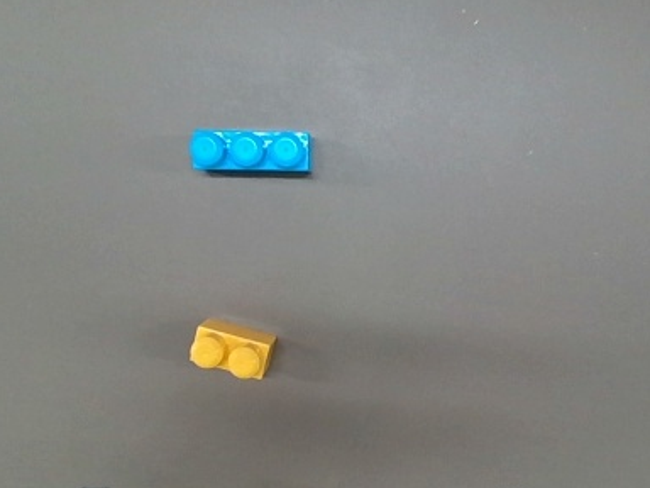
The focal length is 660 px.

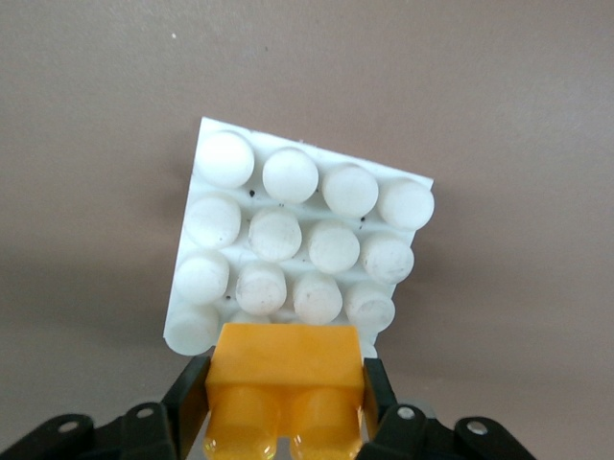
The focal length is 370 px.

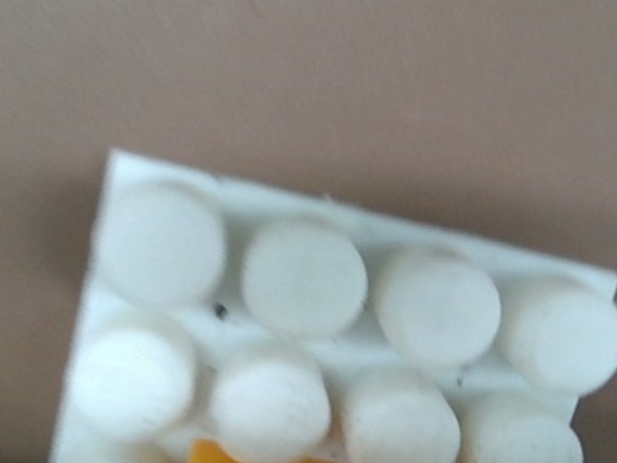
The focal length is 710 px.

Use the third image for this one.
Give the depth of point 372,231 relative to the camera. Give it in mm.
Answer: 171
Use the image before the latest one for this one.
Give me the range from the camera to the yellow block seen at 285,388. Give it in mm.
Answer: 143
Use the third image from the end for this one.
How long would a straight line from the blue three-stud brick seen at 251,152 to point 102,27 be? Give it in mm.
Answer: 180
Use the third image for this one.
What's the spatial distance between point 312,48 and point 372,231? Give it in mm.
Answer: 46
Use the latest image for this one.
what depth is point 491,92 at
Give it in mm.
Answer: 174
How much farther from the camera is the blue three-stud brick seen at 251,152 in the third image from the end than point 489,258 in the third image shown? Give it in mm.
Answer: 350
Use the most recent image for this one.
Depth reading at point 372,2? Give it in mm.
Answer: 167
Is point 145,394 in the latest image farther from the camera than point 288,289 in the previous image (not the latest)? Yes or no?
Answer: No
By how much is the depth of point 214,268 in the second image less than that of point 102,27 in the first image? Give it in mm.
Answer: 380
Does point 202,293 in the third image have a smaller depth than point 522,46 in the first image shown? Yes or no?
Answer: Yes
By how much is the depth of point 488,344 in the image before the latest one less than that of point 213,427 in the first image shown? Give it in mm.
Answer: 336
